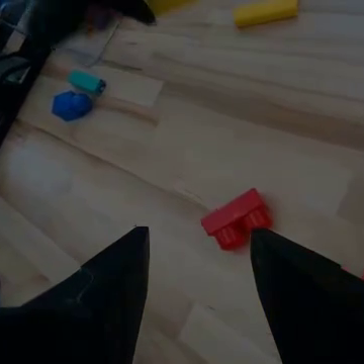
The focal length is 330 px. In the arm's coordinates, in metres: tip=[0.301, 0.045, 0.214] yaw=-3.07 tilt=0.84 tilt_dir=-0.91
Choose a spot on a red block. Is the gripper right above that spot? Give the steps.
Red block: at (239, 220)
Going straight down, the gripper lands at: (317, 270)
Gap right in the image ~ -0.061 m
Gap up in the image ~ 0.046 m
Image right, in the arm's axes = (cos(yaw), sin(yaw)) = (cos(-3.07), sin(-3.07)) = (-0.997, -0.072)
Image up, in the arm's axes = (-sin(yaw), cos(yaw)) = (0.072, -0.997)
Move = gap right * image right + gap up * image up = -0.061 * (-0.997, -0.072) + 0.046 * (0.072, -0.997) = (0.064, -0.041) m
New position = tip + move = (0.301, 0.045) + (0.064, -0.041) = (0.365, 0.004) m
Length of the move = sqrt(0.064**2 + (-0.041)**2) = 0.076 m
Lined up (within 0.02 m)? 0.076 >= 0.02, so no
